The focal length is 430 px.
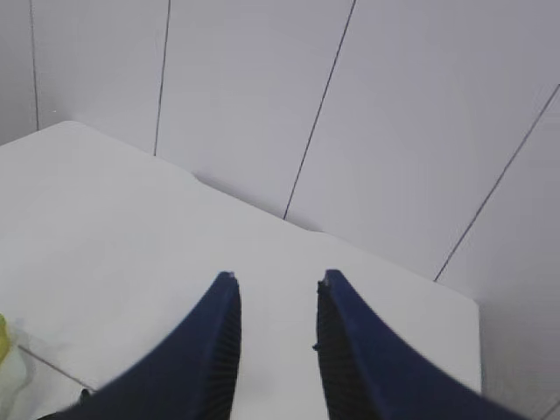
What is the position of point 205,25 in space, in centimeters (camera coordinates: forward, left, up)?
(98.7, 17.5, 38.3)

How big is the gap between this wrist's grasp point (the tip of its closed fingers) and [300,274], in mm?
870

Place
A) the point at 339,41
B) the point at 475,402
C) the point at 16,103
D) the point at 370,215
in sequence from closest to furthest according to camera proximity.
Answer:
the point at 475,402 → the point at 339,41 → the point at 370,215 → the point at 16,103

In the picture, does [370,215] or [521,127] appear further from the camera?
[370,215]

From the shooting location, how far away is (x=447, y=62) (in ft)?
2.665

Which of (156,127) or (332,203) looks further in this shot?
(156,127)

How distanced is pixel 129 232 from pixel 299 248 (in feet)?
1.297

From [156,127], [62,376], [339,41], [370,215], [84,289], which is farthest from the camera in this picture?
[156,127]

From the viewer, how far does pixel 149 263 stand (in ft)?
2.923

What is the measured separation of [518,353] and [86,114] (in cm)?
130.4

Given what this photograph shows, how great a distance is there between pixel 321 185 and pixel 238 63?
1.135 ft

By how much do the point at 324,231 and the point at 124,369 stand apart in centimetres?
57.8

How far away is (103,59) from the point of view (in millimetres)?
1148

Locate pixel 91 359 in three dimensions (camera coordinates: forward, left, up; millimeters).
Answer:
(693, 305, -265)

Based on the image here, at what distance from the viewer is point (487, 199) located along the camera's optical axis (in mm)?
898

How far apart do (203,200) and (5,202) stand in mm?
433

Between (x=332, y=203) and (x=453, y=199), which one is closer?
(x=453, y=199)

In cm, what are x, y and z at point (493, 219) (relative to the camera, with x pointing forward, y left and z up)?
(90.9, -44.4, -5.4)

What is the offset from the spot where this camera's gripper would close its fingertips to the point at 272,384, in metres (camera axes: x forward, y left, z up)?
(0.613, 0.015, -0.299)

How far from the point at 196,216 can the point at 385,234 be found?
46.2cm

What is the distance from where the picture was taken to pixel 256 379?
2.409 ft

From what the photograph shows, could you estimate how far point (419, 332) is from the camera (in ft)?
2.999

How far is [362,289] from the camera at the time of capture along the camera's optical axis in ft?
3.228

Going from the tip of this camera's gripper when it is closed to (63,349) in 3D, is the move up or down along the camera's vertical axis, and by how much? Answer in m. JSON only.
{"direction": "down", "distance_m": 0.225}

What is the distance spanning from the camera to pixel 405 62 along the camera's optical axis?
842 mm

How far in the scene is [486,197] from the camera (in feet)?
2.940

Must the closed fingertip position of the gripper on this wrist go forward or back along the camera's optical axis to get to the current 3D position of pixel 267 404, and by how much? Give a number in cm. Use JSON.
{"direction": "forward", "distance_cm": 58.1}
